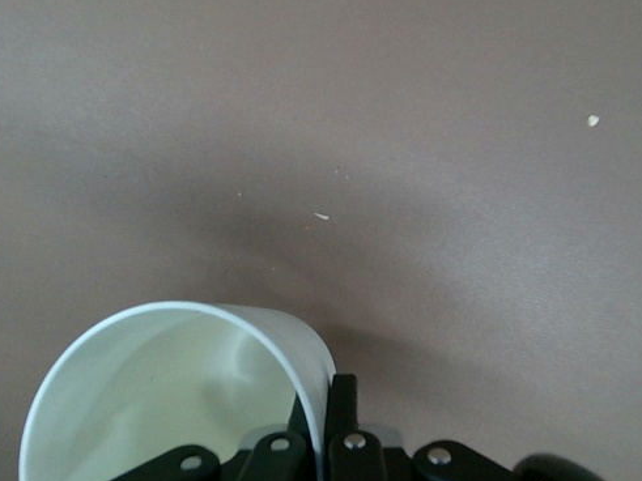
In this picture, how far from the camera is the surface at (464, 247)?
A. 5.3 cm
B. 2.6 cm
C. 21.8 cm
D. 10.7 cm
C
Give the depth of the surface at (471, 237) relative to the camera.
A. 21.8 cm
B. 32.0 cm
A
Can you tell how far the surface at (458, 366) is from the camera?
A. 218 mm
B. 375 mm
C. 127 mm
A
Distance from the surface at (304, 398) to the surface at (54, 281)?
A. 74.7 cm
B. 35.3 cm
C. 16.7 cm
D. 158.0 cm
C
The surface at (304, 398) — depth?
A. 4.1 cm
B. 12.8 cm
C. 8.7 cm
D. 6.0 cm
B
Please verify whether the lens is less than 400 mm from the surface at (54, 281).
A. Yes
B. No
A
